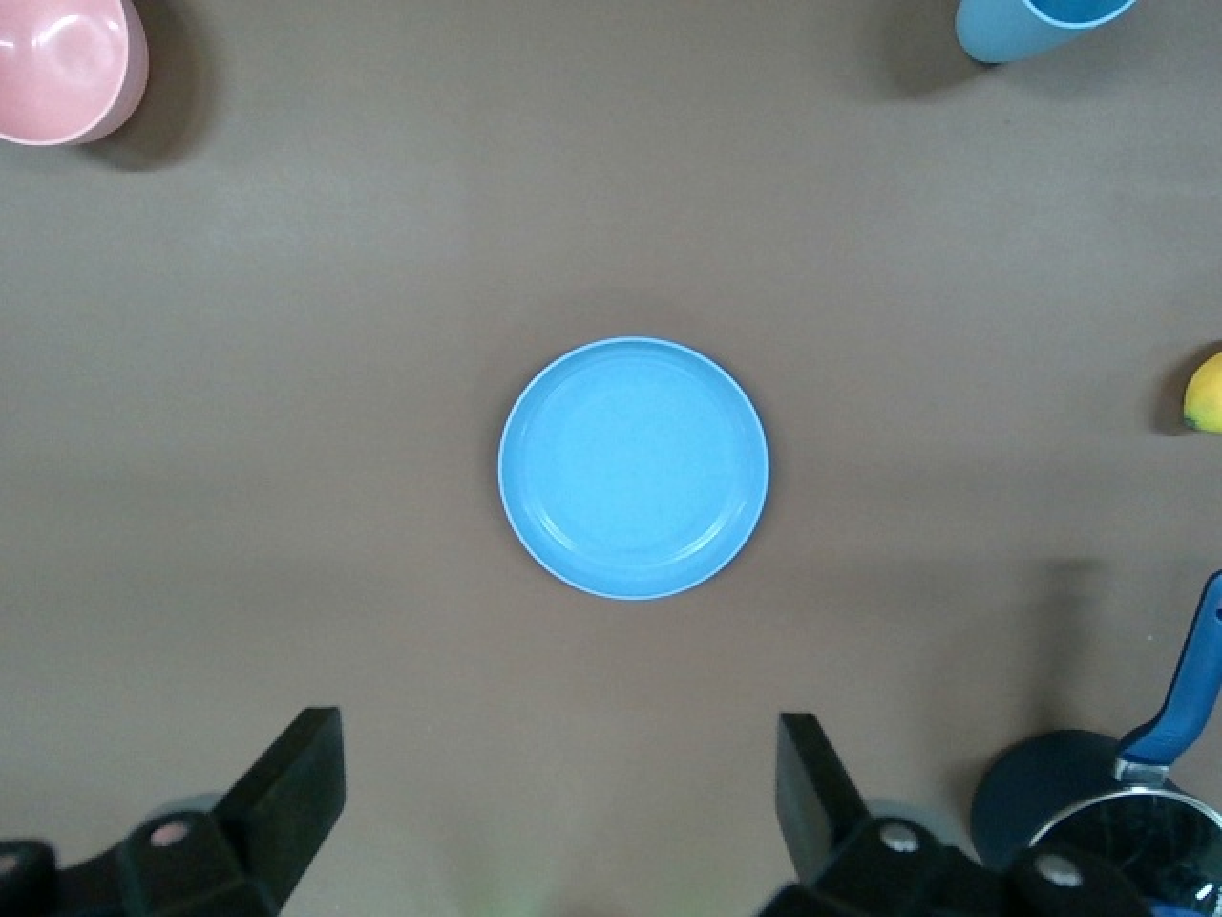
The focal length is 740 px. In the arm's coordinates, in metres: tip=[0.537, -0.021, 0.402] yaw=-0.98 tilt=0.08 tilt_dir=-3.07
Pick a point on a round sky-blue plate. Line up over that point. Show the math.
Round sky-blue plate: at (631, 470)
Going straight down, the gripper lands at: (618, 440)
Offset right in the picture ≈ 0.010 m
Offset up in the picture ≈ -0.023 m
Picture right, in the arm's axes = (cos(yaw), sin(yaw)) = (cos(-0.98), sin(-0.98)) = (0.557, -0.830)
Picture up, in the arm's axes = (-sin(yaw), cos(yaw)) = (0.830, 0.557)
Move = offset right * picture right + offset up * picture up = 0.010 * (0.557, -0.830) + (-0.023) * (0.830, 0.557) = (-0.014, -0.021) m
Target = tip + move = (0.537, -0.021) + (-0.014, -0.021) = (0.523, -0.042) m
Distance to move = sqrt((-0.014)^2 + (-0.021)^2) = 0.025 m
Already lined up (within 0.02 m)? 0.025 >= 0.02, so no
